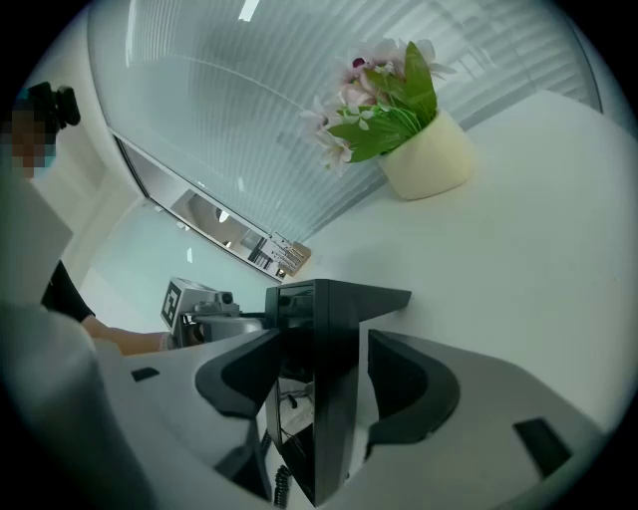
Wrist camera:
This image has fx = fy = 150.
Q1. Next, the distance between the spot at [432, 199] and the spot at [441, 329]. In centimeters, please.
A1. 16.3 cm

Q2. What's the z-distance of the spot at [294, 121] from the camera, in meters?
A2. 0.265 m

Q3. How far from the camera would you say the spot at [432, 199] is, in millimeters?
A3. 170 mm

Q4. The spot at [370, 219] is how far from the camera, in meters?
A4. 0.283 m

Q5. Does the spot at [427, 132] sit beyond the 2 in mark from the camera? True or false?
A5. true

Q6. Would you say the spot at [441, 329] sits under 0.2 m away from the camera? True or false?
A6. true

